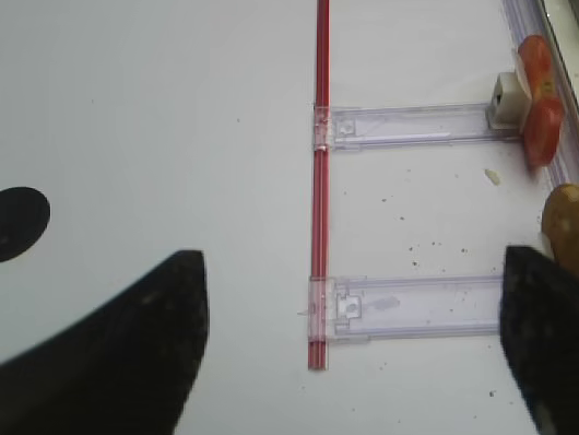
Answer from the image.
(1) From this vantage point, how far off is the tomato slice seen at <544, 120>?
A: 96.4 centimeters
B: 162.1 centimeters
C: 34.1 centimeters
D: 57.3 centimeters
Solution: C
(2) Should the TCP slide left or right to align with the tomato slice seen at <544, 120>?
A: left
B: right
Solution: B
